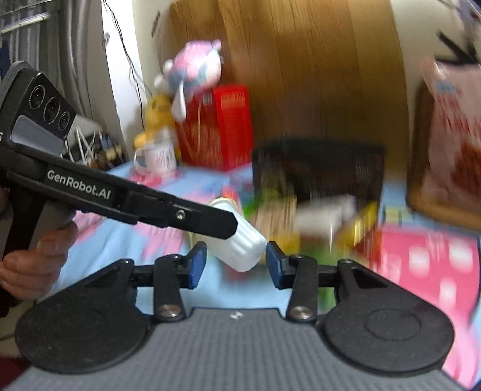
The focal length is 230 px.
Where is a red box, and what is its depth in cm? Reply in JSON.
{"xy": [216, 130], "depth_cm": 48.0}
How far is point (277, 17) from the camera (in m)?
0.380
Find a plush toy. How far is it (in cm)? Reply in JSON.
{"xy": [194, 71], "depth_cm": 46.4}
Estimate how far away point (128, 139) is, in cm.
84.0
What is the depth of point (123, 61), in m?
0.729
